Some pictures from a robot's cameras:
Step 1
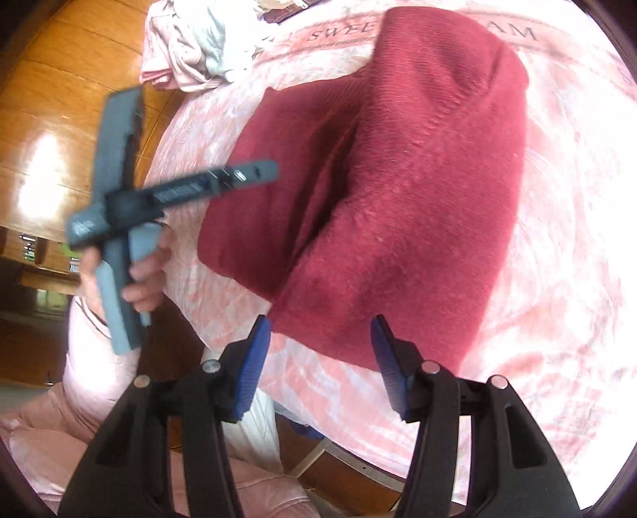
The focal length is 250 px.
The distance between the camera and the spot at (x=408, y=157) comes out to 15 cm.
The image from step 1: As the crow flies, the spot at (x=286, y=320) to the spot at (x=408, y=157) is 15 cm.
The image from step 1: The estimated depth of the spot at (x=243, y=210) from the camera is 27 cm.
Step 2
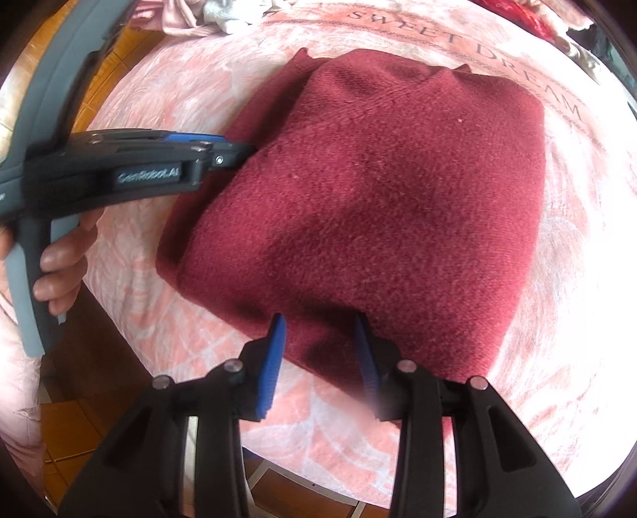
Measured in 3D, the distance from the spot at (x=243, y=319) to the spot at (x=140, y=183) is 9 cm.
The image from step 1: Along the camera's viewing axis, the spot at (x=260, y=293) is 25 cm out.
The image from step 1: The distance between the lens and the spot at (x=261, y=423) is 31 cm.
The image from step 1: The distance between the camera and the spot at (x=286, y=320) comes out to 18 cm.
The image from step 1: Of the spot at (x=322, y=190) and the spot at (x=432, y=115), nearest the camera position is the spot at (x=432, y=115).
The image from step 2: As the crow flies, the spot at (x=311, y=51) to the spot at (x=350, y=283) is 31 cm.
